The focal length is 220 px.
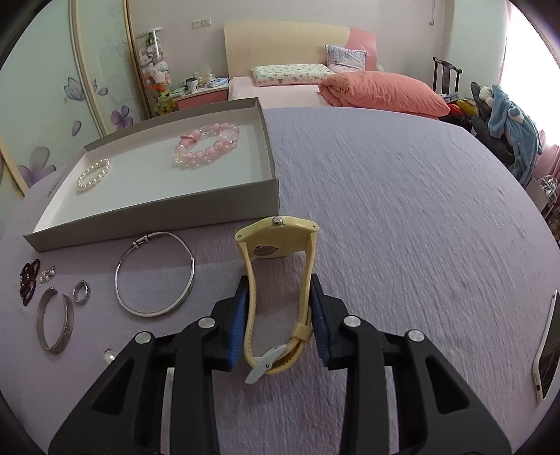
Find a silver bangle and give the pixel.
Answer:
[156,275]

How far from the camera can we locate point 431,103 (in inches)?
33.00

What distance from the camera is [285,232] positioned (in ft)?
0.382

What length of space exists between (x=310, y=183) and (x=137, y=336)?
0.567ft

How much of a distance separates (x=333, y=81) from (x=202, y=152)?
3.779ft

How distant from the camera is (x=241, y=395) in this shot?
87 mm

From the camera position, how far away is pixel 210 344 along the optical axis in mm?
67

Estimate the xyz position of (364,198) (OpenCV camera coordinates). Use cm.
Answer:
(7.3, -2.5, 17.6)

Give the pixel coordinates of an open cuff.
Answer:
(54, 320)

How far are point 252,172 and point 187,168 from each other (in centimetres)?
7.5

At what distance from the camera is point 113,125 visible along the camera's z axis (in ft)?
3.634

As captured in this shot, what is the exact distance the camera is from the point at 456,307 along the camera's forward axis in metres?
0.108

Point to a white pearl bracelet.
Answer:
(93,175)

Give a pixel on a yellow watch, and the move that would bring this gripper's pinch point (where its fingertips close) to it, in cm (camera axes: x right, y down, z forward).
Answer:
(280,245), offset (-0.1, -2.6, -0.4)

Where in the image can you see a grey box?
[158, 219]

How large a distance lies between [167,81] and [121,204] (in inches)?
78.19

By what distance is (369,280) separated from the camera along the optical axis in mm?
129

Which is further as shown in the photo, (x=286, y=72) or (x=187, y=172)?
(x=286, y=72)

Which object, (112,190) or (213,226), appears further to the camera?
(112,190)

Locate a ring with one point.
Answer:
[81,292]

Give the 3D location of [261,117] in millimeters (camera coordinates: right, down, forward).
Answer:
(-22, -132, 235)

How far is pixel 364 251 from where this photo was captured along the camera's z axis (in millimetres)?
143

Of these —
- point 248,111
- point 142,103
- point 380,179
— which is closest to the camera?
point 380,179
